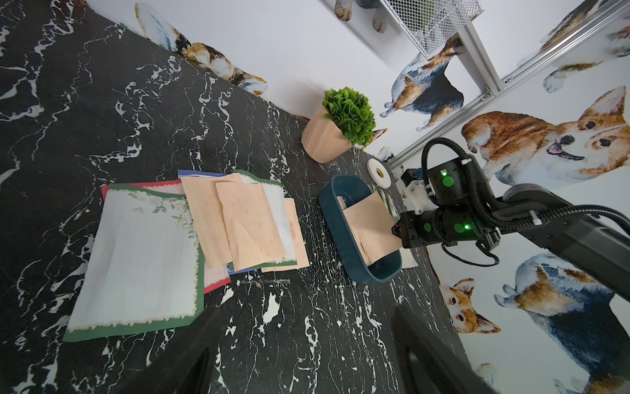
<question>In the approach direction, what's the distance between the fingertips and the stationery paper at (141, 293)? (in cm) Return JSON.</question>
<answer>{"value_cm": 11.0}</answer>
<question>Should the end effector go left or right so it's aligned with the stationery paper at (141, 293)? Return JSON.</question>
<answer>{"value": "left"}</answer>
